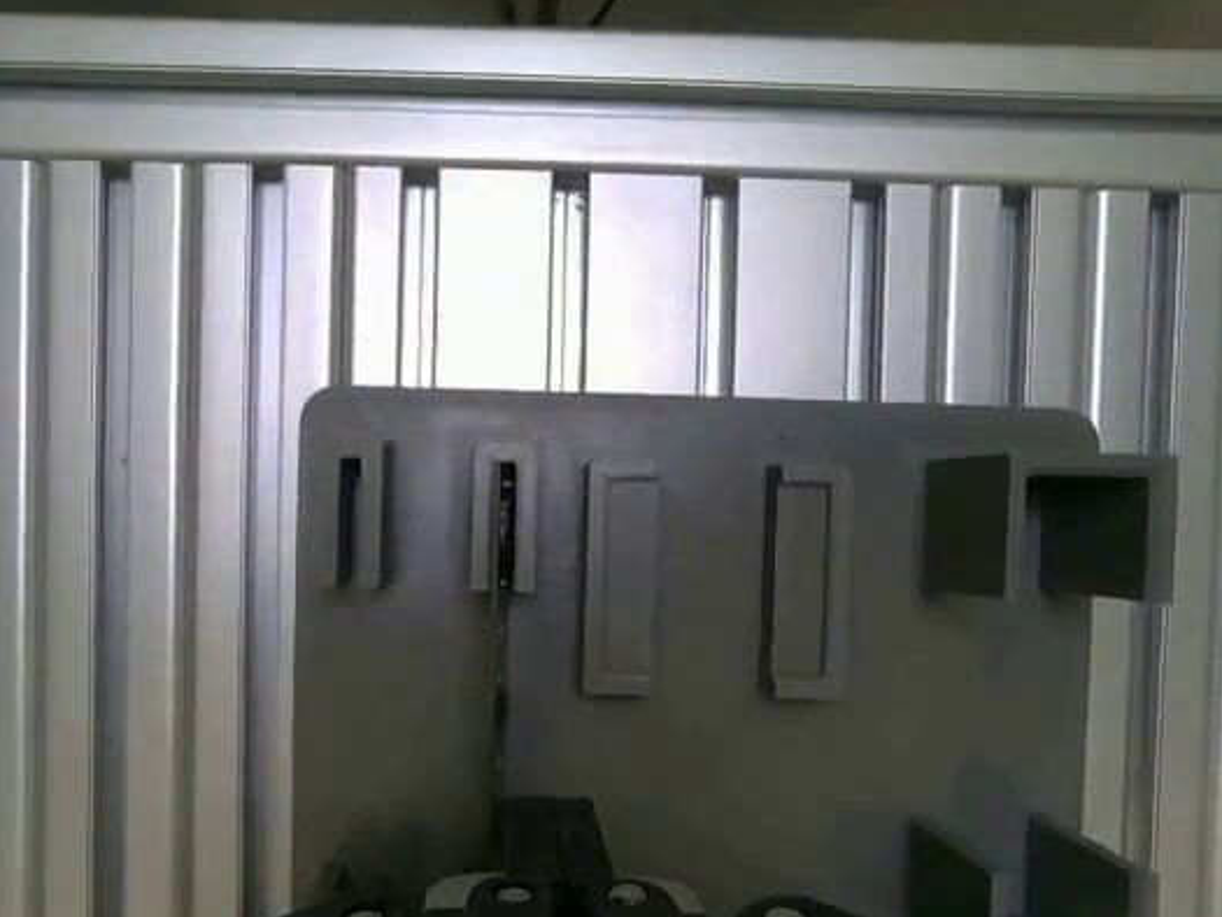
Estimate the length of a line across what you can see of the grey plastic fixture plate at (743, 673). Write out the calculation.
Actual size ~ 20.6 cm
Opposite edges: (297, 643), (1085, 672)
Apparent size = sqrt((1085 - 297)**2 + (672 - 643)**2) = 789 px
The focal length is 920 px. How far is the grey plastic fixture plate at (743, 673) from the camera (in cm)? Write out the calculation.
Distance = focal length * actual size / apparent size = 920 * 20.6 / 789 = 24.0 cm
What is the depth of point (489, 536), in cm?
21.8
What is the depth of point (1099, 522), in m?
0.22
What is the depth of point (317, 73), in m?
0.24
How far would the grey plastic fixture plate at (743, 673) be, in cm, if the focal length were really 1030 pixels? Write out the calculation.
Distance = focal length * actual size / apparent size = 1030 * 20.6 / 789 = 26.9 cm
